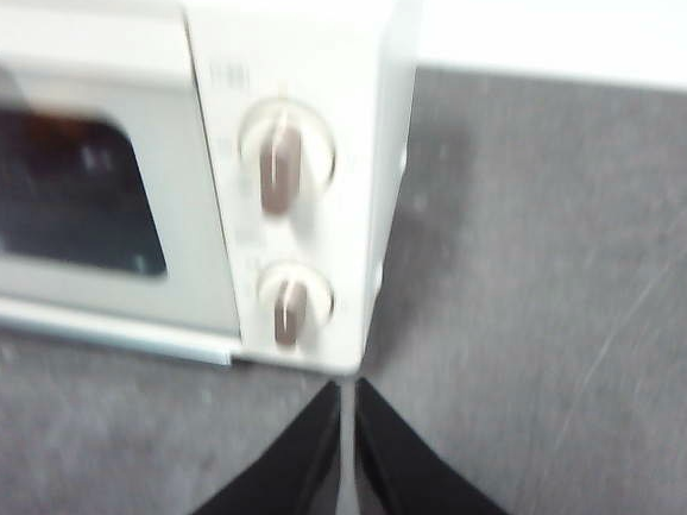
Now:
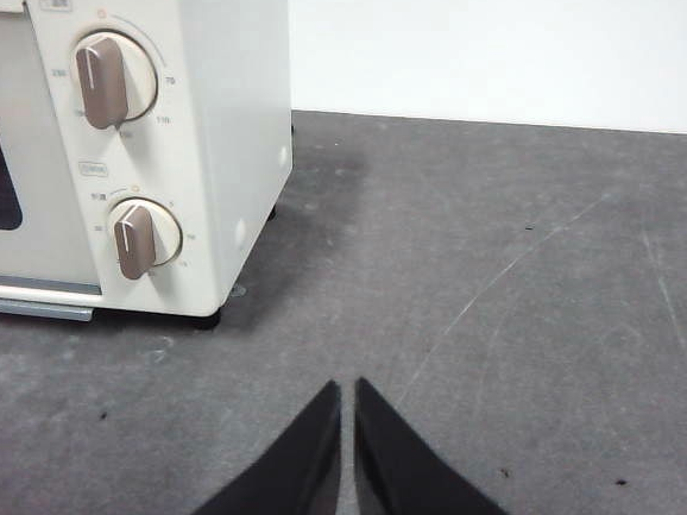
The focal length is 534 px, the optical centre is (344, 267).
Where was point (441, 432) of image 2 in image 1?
[593, 514]
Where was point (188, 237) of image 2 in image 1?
[340, 303]
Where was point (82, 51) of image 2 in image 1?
[268, 152]
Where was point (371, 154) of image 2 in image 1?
[476, 128]
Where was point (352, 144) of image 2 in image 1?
[453, 114]
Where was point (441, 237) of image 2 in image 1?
[566, 250]
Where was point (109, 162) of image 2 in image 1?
[269, 235]
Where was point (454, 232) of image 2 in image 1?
[580, 243]
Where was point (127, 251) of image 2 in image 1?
[285, 331]
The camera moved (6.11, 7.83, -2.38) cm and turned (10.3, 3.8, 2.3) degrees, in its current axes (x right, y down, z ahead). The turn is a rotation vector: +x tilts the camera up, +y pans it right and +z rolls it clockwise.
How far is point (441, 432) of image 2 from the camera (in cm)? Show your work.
Match in image 1: (593, 514)
Lens distortion: small
Corrected for the turn = (593, 514) rotated by (-10.3, -3.8, -2.3) degrees = (587, 622)
Shift in y = 622 − 432 = 190 px
Pixels from centre = 622 − 267 = 355 px
Depth = (focal length × move down − pixels from centre × move ahead) ÷ shift = (534 × 7.83 − 355 × (-2.38)) ÷ 190 = (4181.22 − (-844.9)) ÷ 190 = 5026.12 ÷ 190 = 26.5 cm
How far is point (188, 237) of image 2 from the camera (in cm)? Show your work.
Match in image 1: (340, 303)
Lens distortion: small
Corrected for the turn = (340, 303) rotated by (-10.3, -3.8, -2.3) degrees = (307, 403)
Shift in y = 403 − 237 = 166 px
Pixels from centre = 403 − 267 = 136 px
Depth = (focal length × move down − pixels from centre × move ahead) ÷ shift = (534 × 7.83 − 136 × (-2.38)) ÷ 166 = (4181.22 − (-323.68)) ÷ 166 = 4504.9 ÷ 166 = 27.1 cm
